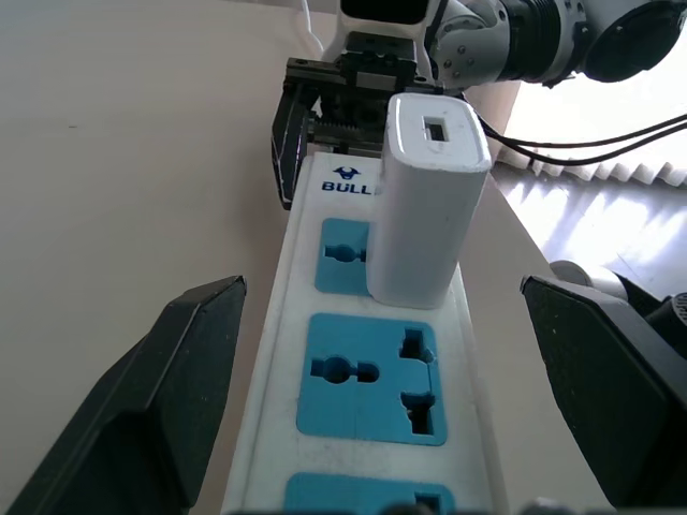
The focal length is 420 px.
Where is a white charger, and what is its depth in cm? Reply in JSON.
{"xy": [435, 158], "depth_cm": 9.1}
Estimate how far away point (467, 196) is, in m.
0.09
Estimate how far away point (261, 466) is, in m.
0.08
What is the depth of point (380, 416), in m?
0.09
